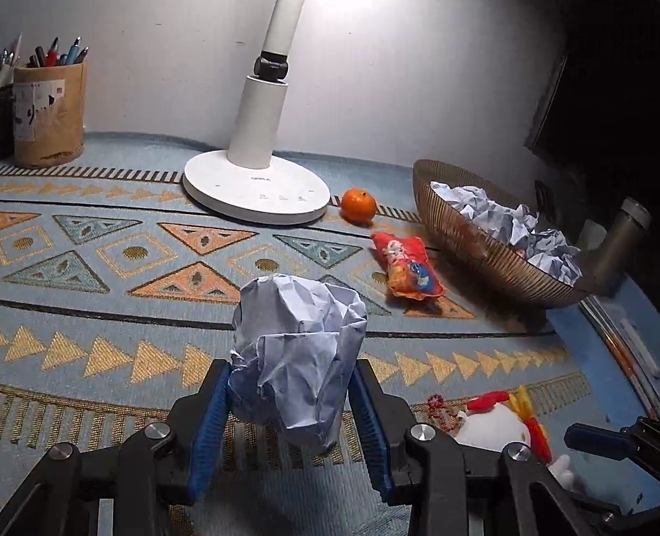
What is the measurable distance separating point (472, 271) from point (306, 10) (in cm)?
35.8

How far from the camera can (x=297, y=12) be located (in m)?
0.267

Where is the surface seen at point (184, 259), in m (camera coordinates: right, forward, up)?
(-0.105, 0.226, 0.007)

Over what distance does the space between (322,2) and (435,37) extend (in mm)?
164

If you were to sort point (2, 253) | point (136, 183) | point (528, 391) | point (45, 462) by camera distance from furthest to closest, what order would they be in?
point (136, 183), point (528, 391), point (2, 253), point (45, 462)

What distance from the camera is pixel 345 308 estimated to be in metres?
0.111

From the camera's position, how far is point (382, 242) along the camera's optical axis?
0.984ft

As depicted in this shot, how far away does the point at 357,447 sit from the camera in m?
0.155

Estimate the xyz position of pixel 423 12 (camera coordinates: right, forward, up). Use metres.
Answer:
(0.141, 0.346, 0.347)

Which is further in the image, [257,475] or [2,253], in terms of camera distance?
[2,253]

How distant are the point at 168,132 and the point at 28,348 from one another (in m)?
0.338

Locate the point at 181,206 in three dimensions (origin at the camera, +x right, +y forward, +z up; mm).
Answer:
(-135, 281, 58)

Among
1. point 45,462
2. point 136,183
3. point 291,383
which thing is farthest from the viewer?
point 136,183

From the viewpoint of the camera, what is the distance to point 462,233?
0.285m

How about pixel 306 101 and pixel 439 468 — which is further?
pixel 306 101

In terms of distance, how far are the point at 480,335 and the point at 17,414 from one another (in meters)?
0.334

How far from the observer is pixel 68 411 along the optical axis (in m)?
0.110

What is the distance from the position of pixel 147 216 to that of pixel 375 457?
26.1 cm

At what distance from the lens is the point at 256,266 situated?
0.248 meters

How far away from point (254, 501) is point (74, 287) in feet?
0.556

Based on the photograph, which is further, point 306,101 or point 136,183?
point 306,101

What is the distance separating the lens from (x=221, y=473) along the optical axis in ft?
0.399

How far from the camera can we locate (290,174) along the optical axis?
1.214 feet
